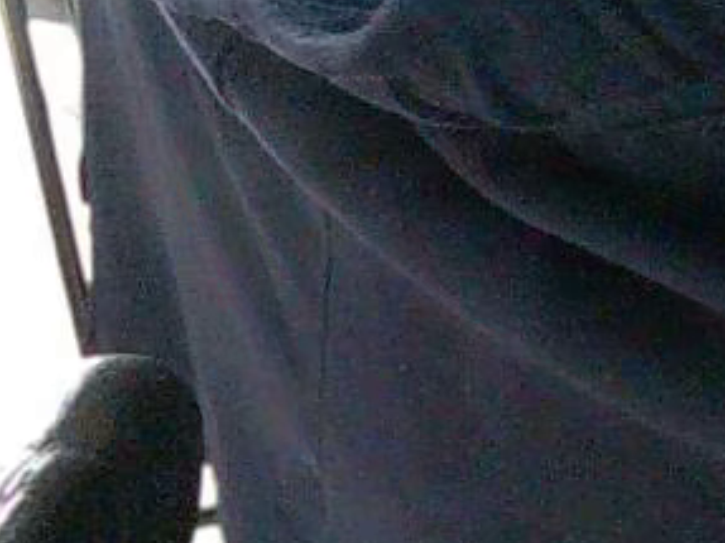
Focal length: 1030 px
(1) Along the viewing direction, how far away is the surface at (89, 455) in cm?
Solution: 7.6
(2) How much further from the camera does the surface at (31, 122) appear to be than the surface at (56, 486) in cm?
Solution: 69.3
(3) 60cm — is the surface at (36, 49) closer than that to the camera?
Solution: no
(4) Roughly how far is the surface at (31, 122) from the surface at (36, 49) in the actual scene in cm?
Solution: 6.0
